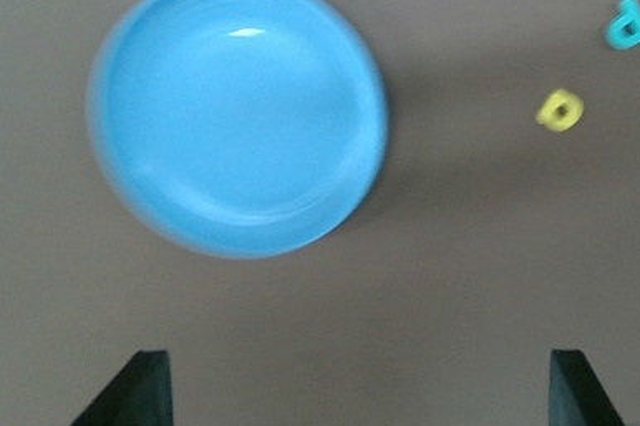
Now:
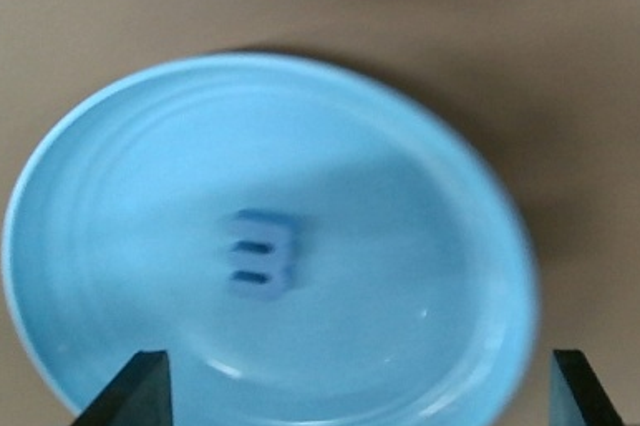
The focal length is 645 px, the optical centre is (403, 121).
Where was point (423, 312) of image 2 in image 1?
[328, 135]
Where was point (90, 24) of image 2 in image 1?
out of view
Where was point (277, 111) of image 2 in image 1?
[251, 11]
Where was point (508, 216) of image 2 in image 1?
[368, 65]
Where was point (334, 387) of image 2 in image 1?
[276, 186]
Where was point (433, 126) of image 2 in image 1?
[329, 14]
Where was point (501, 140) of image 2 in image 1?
[371, 34]
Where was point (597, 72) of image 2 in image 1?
out of view
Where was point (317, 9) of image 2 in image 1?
out of view
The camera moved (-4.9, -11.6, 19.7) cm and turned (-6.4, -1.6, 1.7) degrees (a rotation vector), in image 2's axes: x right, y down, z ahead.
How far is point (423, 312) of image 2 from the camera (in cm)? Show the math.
Same point in image 1: (328, 135)
Lens distortion: small
Corrected for the turn = (328, 135) rotated by (6.4, 1.6, -1.7) degrees = (345, 65)
Parallax in y = 65 - 312 = -247 px
Pixels from centre = 65 - 121 = -56 px
Depth = (focal length * move down - pixels from centre * move ahead) / parallax = (645 * (-11.6) - (-56) * 19.7) / (-247) = (-7482 - (-1103.2)) / (-247) = -6378.8 / (-247) = 25.8 cm
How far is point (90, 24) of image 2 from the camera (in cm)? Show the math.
Same point in image 1: out of view, so can't triangulate
Depth ~ 22.8 cm
